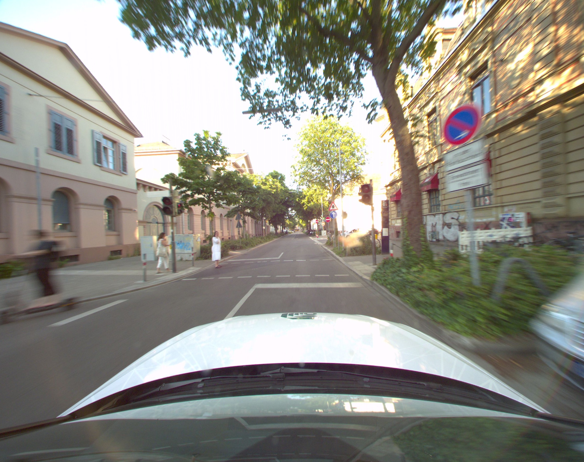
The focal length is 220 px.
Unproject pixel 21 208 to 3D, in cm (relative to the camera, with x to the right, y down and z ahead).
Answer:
(-1143, -88, 907)

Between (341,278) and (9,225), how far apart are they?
1335 cm

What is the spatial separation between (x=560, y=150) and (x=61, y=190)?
20.5 metres

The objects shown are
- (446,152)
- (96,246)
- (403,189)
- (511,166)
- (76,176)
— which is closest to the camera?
(446,152)

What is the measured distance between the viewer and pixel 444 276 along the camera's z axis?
379cm

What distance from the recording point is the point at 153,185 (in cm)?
1762

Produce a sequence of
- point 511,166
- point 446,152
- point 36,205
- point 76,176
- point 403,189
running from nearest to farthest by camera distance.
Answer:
point 446,152, point 403,189, point 511,166, point 36,205, point 76,176

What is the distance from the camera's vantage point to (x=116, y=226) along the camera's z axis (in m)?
14.1

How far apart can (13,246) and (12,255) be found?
0.48 m

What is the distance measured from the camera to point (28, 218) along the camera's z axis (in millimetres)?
9306

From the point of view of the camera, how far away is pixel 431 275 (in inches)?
148

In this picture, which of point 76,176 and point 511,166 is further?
point 76,176

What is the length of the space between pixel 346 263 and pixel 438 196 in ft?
27.1

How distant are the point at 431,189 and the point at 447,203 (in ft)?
6.37

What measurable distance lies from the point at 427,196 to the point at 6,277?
21.0 metres

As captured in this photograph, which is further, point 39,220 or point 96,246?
point 96,246

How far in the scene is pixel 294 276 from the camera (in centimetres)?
741

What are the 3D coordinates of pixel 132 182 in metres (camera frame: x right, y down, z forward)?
(-11.42, -3.25, 15.29)

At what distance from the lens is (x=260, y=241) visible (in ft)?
94.2

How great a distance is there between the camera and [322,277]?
7.11 metres

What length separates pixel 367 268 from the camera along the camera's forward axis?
8150mm

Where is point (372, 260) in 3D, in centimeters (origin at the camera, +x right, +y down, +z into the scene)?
(325, 130, 931)
